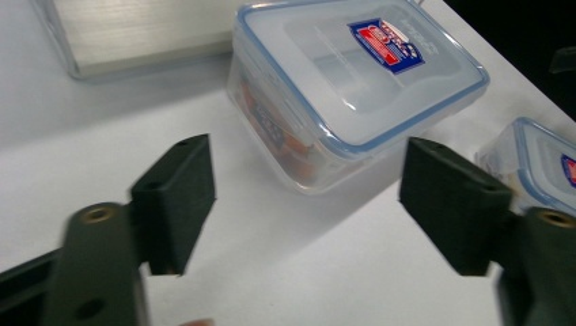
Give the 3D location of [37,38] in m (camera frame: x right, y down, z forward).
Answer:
(-0.172, -0.085, 0.201)

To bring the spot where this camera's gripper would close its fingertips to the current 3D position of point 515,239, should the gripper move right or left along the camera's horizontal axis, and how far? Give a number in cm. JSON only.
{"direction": "right", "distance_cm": 4.9}

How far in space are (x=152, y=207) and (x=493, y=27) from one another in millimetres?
638

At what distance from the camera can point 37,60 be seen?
192 mm

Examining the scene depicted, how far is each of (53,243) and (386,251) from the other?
197 mm

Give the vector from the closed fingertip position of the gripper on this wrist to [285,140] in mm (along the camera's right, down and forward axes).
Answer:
(-6, -9, 76)

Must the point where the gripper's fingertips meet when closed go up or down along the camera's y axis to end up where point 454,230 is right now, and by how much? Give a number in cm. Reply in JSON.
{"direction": "down", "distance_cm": 2.3}

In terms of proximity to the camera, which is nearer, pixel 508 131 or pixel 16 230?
pixel 16 230

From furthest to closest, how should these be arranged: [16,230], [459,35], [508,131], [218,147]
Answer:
[459,35]
[508,131]
[218,147]
[16,230]

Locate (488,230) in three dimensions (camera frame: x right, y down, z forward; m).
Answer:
(0.051, 0.017, 0.075)

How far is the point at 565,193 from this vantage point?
0.225 meters

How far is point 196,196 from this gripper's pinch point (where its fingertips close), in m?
0.040

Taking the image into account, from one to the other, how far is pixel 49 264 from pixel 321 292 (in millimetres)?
145

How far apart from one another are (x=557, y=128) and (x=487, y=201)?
45.1 cm

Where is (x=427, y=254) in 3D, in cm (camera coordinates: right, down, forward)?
(10.3, 6.8, 21.7)

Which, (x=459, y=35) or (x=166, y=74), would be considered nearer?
(x=166, y=74)

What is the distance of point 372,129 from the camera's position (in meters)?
0.162

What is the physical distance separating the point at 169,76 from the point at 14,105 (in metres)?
0.092

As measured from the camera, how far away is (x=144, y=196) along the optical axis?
2.75 inches

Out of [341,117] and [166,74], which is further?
[166,74]

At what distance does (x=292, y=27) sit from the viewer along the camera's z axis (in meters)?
0.185

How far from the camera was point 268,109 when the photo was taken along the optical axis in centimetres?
18.5

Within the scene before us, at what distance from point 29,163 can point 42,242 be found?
4.7cm

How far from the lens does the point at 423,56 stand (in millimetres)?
219

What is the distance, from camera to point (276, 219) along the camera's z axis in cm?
19.2

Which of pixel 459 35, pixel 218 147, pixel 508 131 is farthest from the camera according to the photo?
pixel 459 35

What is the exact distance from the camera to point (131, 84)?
0.679ft
